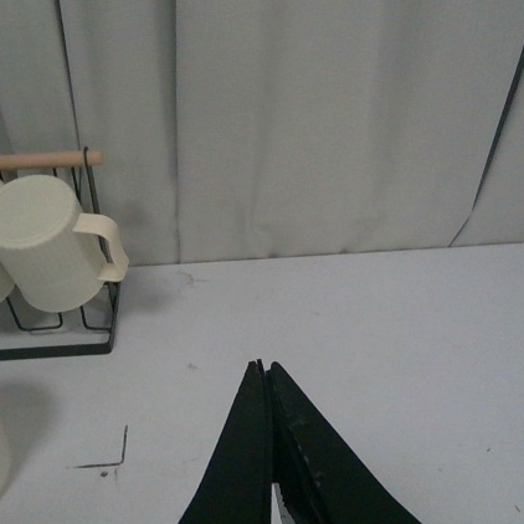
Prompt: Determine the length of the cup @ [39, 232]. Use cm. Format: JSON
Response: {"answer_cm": 12.0}

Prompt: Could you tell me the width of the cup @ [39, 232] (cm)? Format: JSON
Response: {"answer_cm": 8.0}

